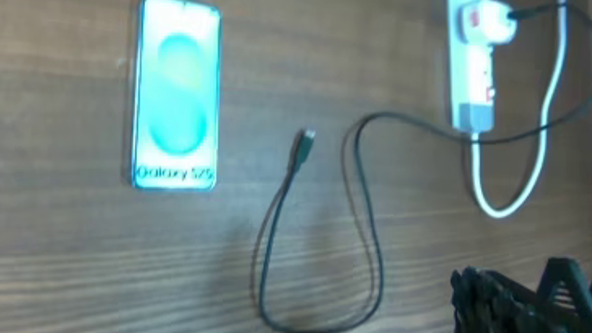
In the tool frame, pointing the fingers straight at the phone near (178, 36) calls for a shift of 3.5cm left and 5.9cm down.
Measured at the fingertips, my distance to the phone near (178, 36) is 32.4cm.
